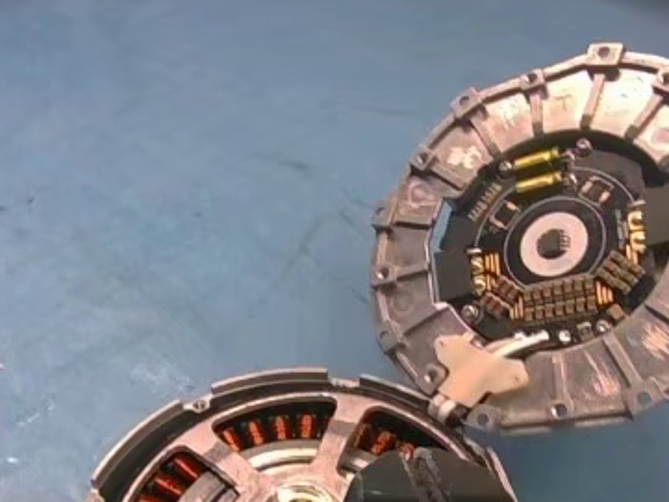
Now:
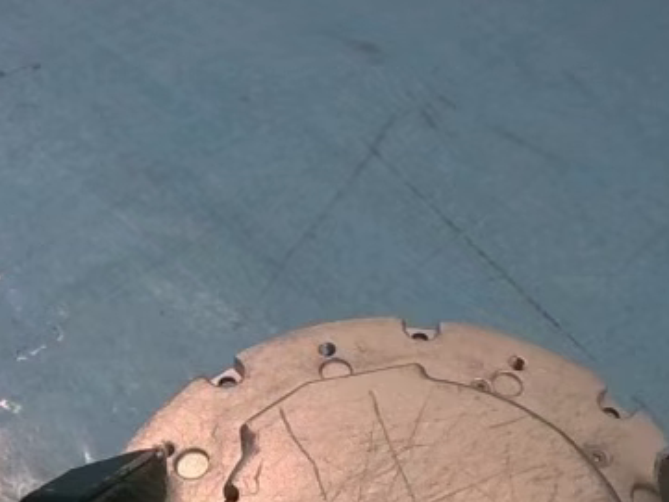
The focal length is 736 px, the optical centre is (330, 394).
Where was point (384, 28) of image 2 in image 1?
[312, 150]
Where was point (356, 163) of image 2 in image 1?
[288, 258]
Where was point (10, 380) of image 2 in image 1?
[12, 441]
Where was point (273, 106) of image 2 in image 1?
[220, 219]
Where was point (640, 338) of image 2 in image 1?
hidden
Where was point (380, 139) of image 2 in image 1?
[308, 238]
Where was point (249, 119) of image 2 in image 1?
[201, 230]
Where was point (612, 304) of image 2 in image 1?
hidden
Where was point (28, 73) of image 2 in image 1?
[23, 207]
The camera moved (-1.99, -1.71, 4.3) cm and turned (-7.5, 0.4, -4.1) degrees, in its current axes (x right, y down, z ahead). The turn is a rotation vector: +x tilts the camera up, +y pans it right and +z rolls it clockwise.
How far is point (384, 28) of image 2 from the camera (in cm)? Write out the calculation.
Match in image 1: (312, 150)
Lens distortion: small
With the camera's turn undone = (312, 150) rotated by (7.5, -0.4, 4.1) degrees = (328, 37)
Parallax in x = 328 - 384 = -56 px
Pixels from centre = 328 - 330 = -2 px
Depth = (focal length * move right - pixels from centre * move ahead) / parallax = (736 * (-1.99) - (-2) * 4.3) / (-56) = (-1464.64 - (-8.6)) / (-56) = -1456.04 / (-56) = 26.0 cm
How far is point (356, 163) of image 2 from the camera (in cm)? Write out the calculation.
Match in image 1: (288, 258)
Lens distortion: small
With the camera's turn undone = (288, 258) rotated by (7.5, -0.4, 4.1) degrees = (295, 152)
Parallax in x = 295 - 356 = -61 px
Pixels from centre = 295 - 330 = -35 px
Depth = (focal length * move right - pixels from centre * move ahead) / parallax = (736 * (-1.99) - (-35) * 4.3) / (-61) = (-1464.64 - (-150.5)) / (-61) = -1314.14 / (-61) = 21.5 cm
